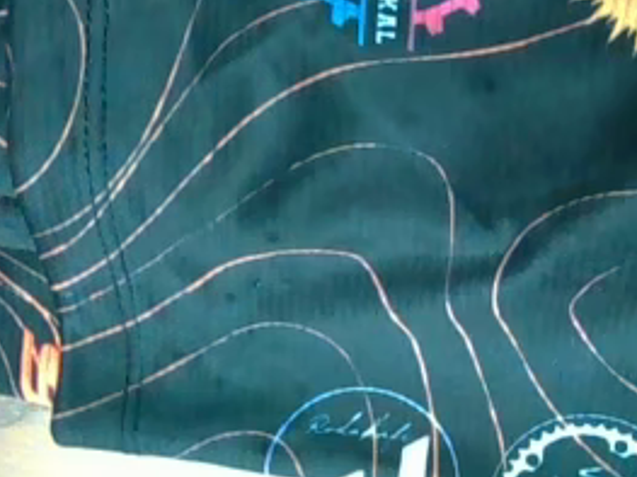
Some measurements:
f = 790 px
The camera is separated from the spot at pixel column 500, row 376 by one hundred fifty-five millimetres.
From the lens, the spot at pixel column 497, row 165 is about one hundred forty-one millimetres away.
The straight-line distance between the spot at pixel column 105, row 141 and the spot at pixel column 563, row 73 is eighty-six millimetres.
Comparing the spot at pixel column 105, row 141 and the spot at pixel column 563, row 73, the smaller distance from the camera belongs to the spot at pixel column 563, row 73.
